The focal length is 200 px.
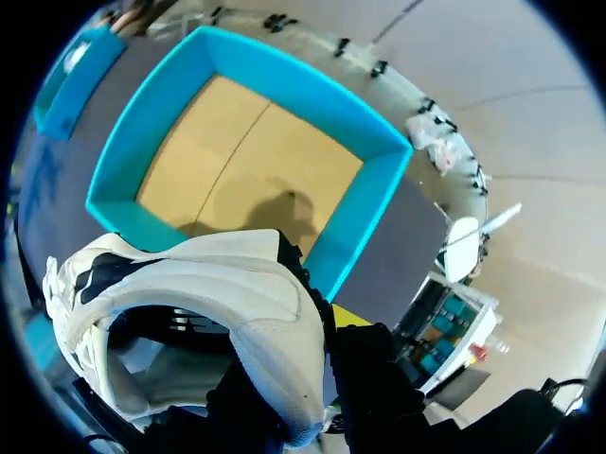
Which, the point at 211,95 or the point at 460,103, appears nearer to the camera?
the point at 211,95

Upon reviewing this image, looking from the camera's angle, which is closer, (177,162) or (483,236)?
(177,162)

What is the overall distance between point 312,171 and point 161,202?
286 mm

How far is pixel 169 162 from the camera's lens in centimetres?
27.0

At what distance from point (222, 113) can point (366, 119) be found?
0.249 m

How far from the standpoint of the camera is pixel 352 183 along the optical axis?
0.358 m

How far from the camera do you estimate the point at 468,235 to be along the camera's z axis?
0.770 meters

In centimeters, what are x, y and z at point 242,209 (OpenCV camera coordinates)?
(-12.5, -3.9, 32.3)

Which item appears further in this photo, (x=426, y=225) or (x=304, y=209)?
(x=426, y=225)

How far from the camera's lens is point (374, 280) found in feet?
1.371

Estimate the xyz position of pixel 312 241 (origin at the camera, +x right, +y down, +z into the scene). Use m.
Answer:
(-0.006, 0.017, 0.365)

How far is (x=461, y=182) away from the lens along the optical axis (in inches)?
58.75

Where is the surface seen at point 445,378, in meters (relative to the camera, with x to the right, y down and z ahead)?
(0.788, 0.894, 0.771)

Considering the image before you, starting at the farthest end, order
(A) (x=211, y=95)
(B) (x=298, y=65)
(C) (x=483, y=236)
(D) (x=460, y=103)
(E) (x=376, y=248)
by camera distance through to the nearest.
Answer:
(C) (x=483, y=236) > (D) (x=460, y=103) > (E) (x=376, y=248) > (A) (x=211, y=95) > (B) (x=298, y=65)

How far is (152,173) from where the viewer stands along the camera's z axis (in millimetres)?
263

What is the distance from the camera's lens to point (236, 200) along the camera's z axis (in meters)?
0.317

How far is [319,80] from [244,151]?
17.5 cm

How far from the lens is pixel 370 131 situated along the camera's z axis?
255 mm

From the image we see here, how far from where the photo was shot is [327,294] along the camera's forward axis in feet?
0.787

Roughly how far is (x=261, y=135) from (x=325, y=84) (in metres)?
0.152

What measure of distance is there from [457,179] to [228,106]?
6.278 feet

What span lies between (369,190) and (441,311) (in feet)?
4.105

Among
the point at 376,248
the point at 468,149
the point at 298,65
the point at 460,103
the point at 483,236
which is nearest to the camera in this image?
the point at 298,65
